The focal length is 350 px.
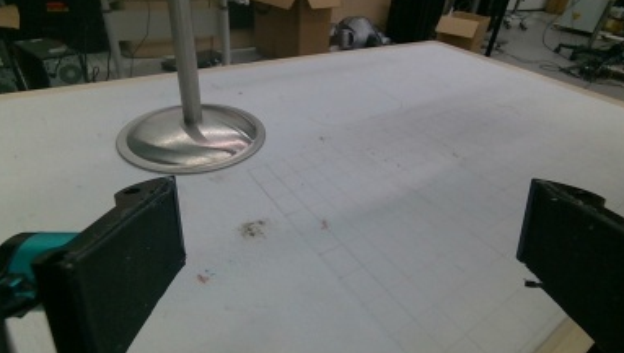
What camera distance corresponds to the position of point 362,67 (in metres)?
0.613

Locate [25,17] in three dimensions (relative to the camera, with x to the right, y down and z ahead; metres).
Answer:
(-1.717, -0.957, 2.105)

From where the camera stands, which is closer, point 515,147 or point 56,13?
point 515,147

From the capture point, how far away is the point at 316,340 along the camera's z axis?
0.668ft

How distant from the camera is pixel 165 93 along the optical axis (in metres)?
0.464

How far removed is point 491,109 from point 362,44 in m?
2.212

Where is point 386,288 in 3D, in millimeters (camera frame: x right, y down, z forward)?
(50, 75, 236)

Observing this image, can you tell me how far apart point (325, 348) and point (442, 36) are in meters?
2.834

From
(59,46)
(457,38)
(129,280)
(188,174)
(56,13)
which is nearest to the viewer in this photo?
(129,280)

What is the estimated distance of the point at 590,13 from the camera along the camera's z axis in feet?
11.088

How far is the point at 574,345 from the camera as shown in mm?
210

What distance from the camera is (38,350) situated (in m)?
0.189

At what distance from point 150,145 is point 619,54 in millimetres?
3992

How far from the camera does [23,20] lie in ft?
6.918

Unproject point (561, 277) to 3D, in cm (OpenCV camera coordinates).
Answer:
(5.5, 2.2, 7.8)

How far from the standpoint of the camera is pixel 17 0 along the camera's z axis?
2065mm

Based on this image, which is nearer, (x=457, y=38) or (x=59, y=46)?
(x=59, y=46)

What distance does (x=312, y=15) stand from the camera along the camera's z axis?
2.195 m

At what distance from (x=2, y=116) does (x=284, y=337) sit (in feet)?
1.320

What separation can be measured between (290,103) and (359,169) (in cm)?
16.7

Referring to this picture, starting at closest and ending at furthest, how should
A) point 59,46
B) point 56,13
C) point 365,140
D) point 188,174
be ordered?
point 188,174, point 365,140, point 59,46, point 56,13

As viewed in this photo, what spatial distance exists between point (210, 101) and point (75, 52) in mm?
1402
